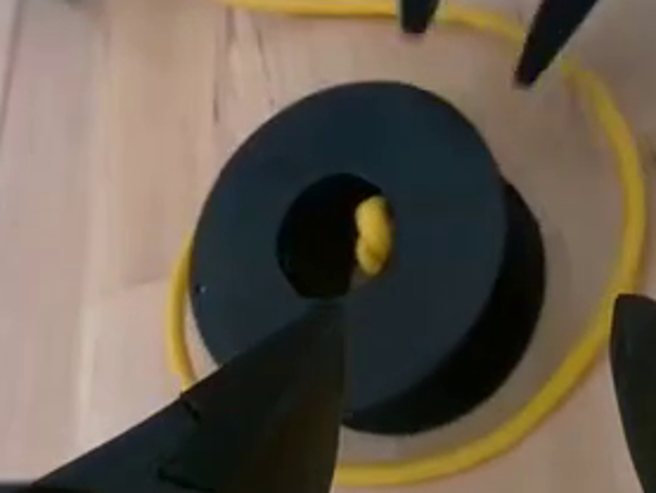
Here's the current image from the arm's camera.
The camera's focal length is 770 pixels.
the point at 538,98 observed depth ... 6.9 in.
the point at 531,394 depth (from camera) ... 6.1 in.
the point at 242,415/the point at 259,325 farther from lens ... The point at 259,325.
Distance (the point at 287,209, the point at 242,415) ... 3.5 in.
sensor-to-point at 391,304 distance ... 5.5 in.
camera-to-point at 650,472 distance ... 3.5 in.
